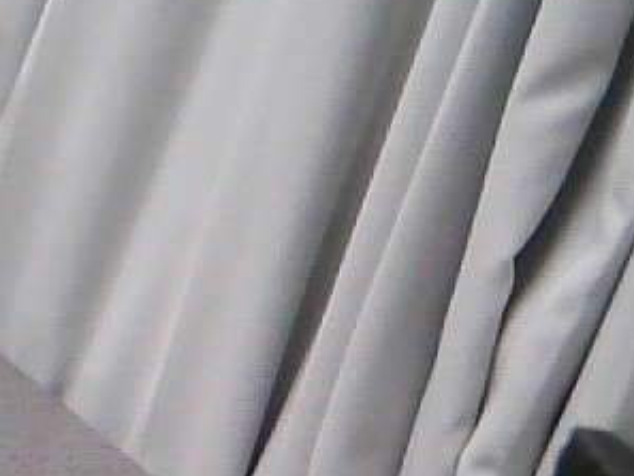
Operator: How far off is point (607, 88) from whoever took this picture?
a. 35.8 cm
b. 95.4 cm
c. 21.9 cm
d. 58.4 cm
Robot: d.
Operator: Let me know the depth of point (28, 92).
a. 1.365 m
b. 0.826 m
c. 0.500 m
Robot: b.
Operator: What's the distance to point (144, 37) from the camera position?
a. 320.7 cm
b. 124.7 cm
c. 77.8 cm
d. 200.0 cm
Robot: c.
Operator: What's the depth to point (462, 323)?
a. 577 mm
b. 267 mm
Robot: a.
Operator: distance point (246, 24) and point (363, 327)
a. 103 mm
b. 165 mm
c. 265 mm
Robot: c.
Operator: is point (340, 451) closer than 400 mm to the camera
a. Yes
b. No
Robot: b.
